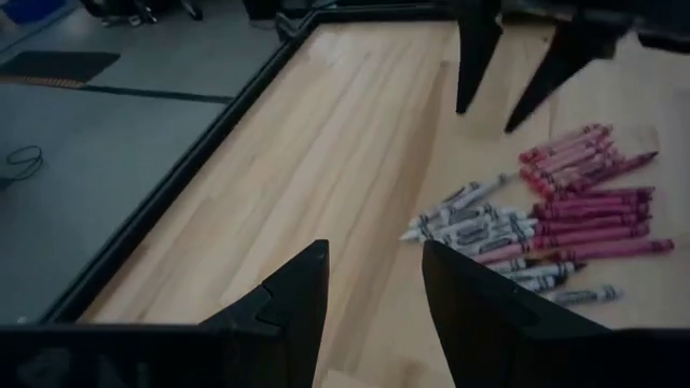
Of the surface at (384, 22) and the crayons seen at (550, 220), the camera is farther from the surface at (384, 22).
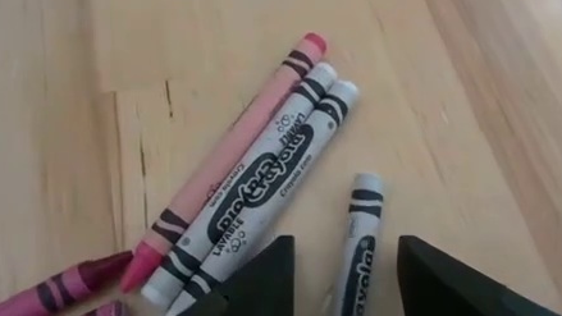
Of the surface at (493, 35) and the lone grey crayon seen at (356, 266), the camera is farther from the surface at (493, 35).
